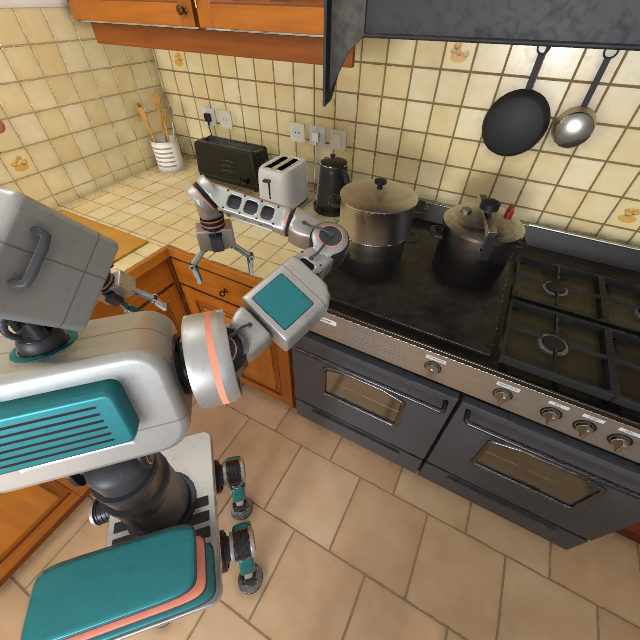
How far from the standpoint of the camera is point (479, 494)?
51.99 inches

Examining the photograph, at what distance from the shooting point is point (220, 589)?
2.767ft

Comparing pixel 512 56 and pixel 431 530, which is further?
pixel 431 530

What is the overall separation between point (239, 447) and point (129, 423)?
3.951ft

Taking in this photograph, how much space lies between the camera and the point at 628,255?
124.2 centimetres

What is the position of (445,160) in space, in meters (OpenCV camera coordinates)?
(0.525, -0.667, 1.366)

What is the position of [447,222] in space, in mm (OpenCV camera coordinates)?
(418, -319, 1070)

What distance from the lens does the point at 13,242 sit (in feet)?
1.392

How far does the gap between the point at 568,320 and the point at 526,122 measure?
70.0 centimetres

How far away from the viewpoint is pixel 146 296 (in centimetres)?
102.7

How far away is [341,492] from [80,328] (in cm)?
135.5

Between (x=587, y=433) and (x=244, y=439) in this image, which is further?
(x=244, y=439)

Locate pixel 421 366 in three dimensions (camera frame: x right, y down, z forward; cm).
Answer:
(33.2, 15.2, 106.8)

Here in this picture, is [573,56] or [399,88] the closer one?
[573,56]

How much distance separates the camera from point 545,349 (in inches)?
38.17

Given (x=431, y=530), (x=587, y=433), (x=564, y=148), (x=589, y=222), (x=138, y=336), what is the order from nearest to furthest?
(x=138, y=336), (x=587, y=433), (x=564, y=148), (x=589, y=222), (x=431, y=530)

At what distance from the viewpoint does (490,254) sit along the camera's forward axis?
1029 mm

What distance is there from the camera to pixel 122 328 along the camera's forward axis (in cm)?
61.1

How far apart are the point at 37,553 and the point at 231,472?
1.005m

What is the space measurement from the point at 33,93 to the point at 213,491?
1.723 m

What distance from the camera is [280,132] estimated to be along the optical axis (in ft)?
5.375

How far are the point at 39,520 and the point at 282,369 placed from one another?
1.095m

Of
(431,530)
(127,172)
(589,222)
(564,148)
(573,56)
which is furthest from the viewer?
(127,172)
